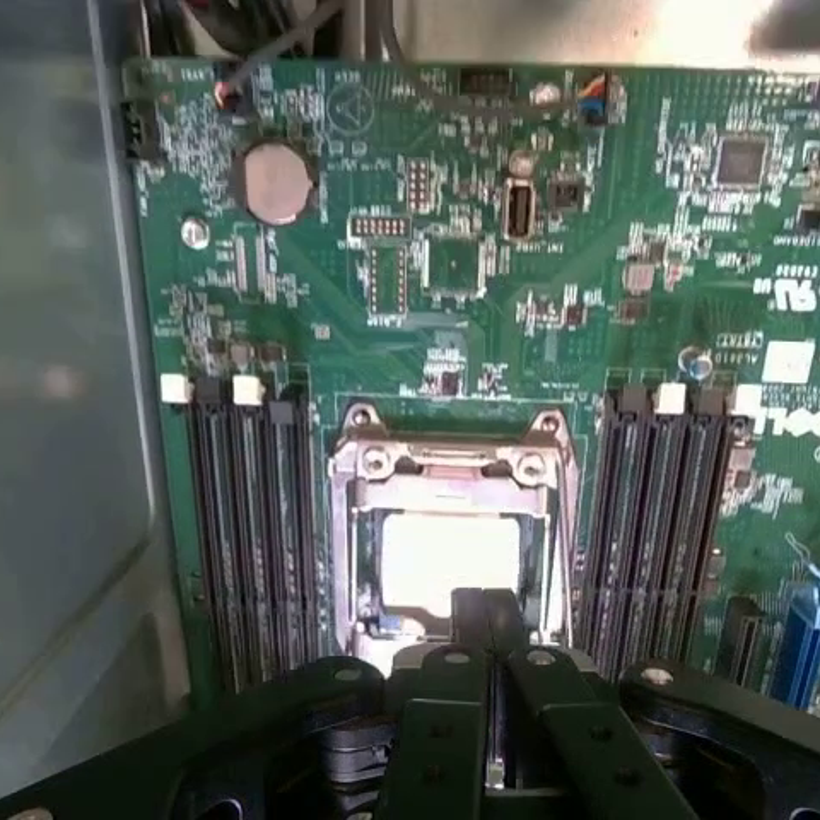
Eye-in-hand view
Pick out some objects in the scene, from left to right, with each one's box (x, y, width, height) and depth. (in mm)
- black RAM slot: [188, 405, 67, 287], 201 mm
- black RAM slot: [253, 401, 48, 272], 225 mm
- black RAM slot: [265, 396, 51, 275], 212 mm
- black RAM slot: [273, 386, 48, 275], 198 mm
- metal bracket: [328, 401, 251, 250], 198 mm
- black RAM slot: [576, 396, 51, 258], 193 mm
- black RAM slot: [584, 386, 67, 292], 200 mm
- black RAM slot: [617, 415, 68, 256], 194 mm
- black RAM slot: [656, 390, 87, 271], 199 mm
- black RAM slot: [714, 596, 50, 92], 208 mm

